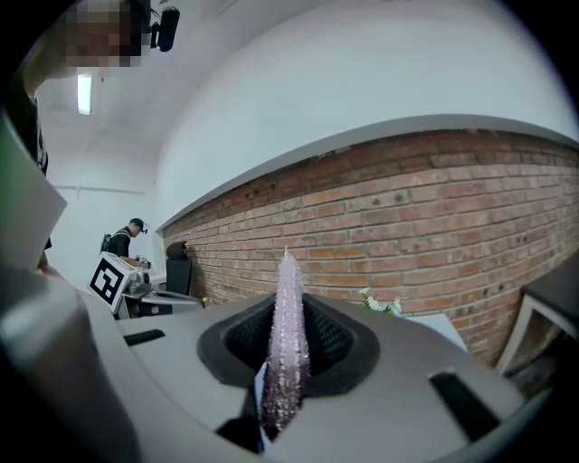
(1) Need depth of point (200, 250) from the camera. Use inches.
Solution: ~42.4 in
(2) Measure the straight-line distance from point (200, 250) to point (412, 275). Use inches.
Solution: ~56.0 in
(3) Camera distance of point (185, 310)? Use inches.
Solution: ~6.5 in
